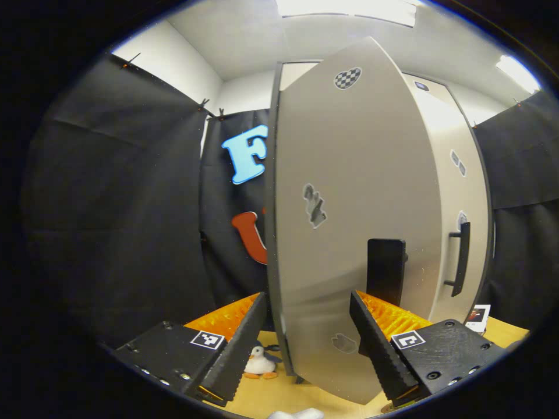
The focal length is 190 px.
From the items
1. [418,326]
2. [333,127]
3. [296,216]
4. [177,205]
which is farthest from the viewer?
[177,205]

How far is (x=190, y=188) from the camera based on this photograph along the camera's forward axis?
77.3 centimetres

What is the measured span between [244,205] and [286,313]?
2.233ft

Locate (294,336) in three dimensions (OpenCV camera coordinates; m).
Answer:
(0.014, 0.255, 0.264)

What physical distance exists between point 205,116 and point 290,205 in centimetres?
87.5

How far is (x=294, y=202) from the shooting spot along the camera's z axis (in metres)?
0.267

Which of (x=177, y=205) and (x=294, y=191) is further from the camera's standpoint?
(x=177, y=205)

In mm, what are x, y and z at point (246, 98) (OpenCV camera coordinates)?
(-294, -950, 1181)

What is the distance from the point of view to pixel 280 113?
310 millimetres

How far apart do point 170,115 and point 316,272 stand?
84.2 cm

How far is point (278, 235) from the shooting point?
29.2 cm

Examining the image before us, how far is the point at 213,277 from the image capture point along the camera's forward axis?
0.873m

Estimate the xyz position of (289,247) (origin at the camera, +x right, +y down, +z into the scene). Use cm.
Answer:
(1.4, 6.3, 27.3)

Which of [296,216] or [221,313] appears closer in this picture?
[221,313]

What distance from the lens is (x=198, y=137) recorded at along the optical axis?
2.619 feet

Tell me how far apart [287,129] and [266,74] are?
1.454 m

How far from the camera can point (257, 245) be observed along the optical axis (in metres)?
0.883

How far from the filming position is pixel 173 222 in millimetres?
677

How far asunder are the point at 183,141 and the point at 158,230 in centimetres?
43.3

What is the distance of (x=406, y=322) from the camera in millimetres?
70

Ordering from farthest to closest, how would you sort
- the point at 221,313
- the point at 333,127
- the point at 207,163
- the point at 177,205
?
the point at 207,163 > the point at 177,205 > the point at 333,127 > the point at 221,313

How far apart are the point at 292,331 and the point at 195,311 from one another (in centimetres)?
64.5

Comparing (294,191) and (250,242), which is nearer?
(294,191)
